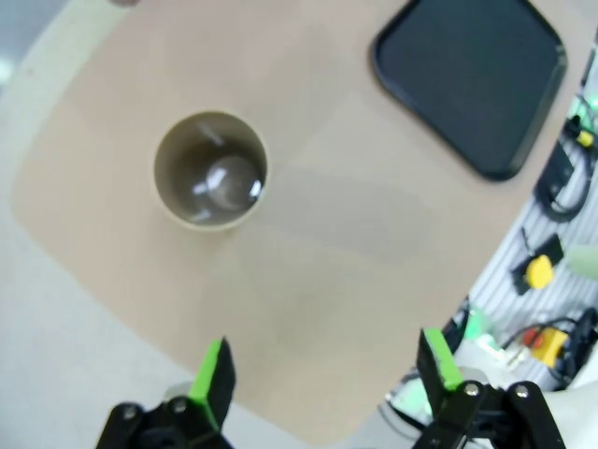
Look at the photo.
* **the surface at 103,87 distance from lens:** 0.36 m
* **the surface at 377,293 depth estimate:** 0.41 m
* **the surface at 326,382 to the surface at 174,216 depth separation:** 0.19 m
* **viewer distance to the surface at 520,161:** 0.40 m
* **depth at the surface at 131,355:** 1.17 m
* **distance from camera to the surface at 227,100:** 0.38 m
* **3D dist the surface at 227,100 to the surface at 377,293:** 0.29 m
